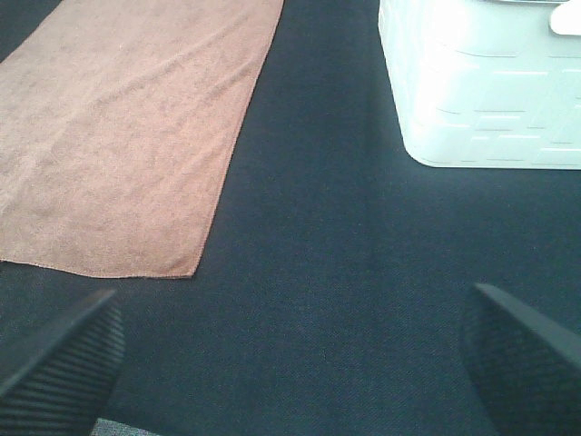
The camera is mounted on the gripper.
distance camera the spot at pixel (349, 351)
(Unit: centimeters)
Estimated at 35.0 centimeters.
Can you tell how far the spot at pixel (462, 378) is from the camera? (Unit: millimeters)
I'd say 341 millimeters.
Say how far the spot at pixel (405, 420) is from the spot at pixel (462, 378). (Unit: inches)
I'd say 2.2 inches.
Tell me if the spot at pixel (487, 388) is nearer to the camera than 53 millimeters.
no
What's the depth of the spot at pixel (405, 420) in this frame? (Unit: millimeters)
It's roughly 321 millimeters from the lens.
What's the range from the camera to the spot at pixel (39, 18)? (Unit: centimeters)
Estimated at 61.4 centimeters.
